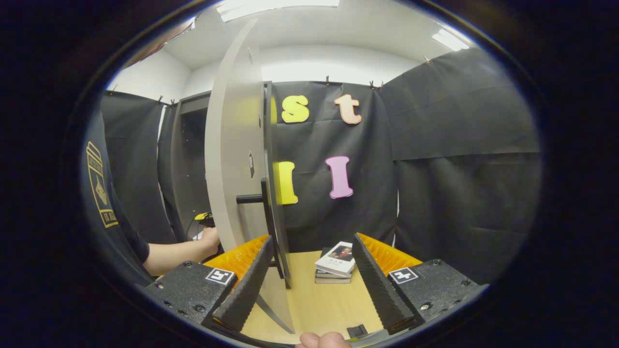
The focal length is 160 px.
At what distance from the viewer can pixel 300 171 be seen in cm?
83.9

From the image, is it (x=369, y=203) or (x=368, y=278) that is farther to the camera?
(x=369, y=203)

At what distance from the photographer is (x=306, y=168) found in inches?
33.17

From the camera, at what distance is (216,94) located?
0.10 metres

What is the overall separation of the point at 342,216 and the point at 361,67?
127.6 cm

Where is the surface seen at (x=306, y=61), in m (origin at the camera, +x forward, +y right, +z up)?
(0.883, -0.030, 1.043)

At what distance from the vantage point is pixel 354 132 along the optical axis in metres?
0.86

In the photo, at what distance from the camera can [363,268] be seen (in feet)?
0.32

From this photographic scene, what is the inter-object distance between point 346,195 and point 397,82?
919mm

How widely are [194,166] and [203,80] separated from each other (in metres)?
0.95

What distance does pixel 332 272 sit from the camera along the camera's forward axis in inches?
18.86

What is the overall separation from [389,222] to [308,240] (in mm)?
517

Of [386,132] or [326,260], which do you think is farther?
[386,132]

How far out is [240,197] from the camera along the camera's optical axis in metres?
0.14

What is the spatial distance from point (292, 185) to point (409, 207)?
0.70 metres

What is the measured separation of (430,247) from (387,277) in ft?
2.96

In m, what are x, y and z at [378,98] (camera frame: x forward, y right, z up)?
(0.873, 0.478, 0.630)

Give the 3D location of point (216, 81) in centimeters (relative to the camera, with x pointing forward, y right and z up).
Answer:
(10.0, -9.1, 10.6)

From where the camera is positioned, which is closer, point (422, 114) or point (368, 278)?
point (368, 278)

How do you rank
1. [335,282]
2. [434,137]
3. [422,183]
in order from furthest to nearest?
[422,183], [434,137], [335,282]

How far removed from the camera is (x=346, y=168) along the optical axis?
853 mm

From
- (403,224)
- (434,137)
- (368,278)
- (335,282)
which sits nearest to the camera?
(368,278)

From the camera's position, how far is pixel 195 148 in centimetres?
65.1
